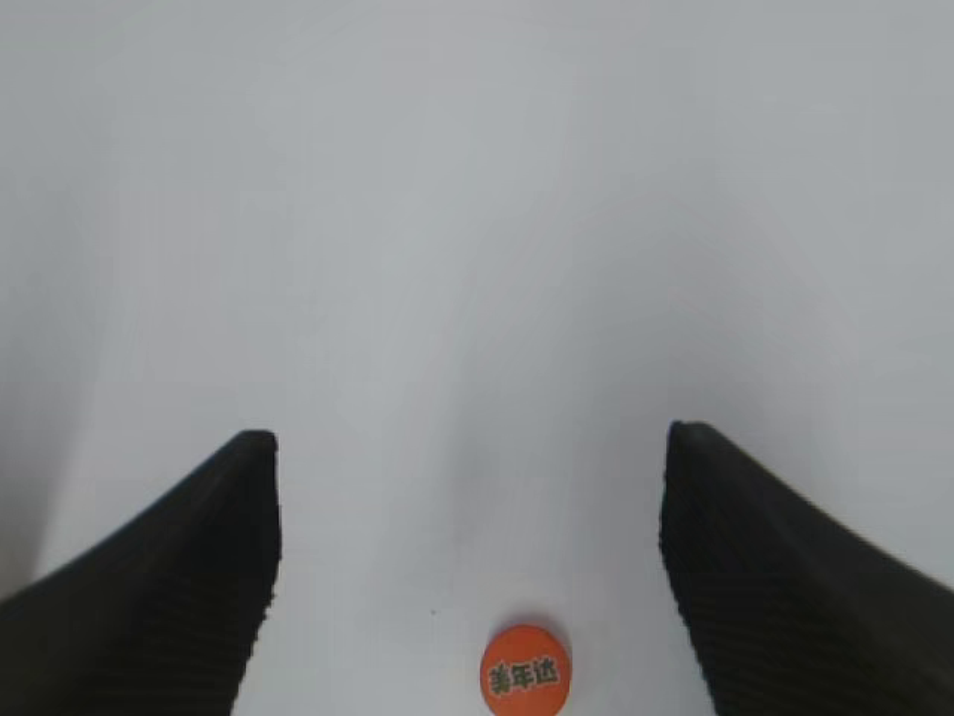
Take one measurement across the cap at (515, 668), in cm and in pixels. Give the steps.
Real size ≈ 2.8 cm
Edge pixels: (480, 668), (571, 668)
Apparent size = 571 - 480 = 91 px
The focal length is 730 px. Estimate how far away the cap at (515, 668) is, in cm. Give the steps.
Distance = focal length · real size / apparent size = 730 · 2.8 / 91 = 22.5 cm
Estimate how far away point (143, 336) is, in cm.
29.3
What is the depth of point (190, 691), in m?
0.087
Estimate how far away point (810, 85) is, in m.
0.295
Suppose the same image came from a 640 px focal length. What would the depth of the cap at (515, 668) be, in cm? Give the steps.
Distance = focal length · real size / apparent size = 640 · 2.8 / 91 = 19.7 cm
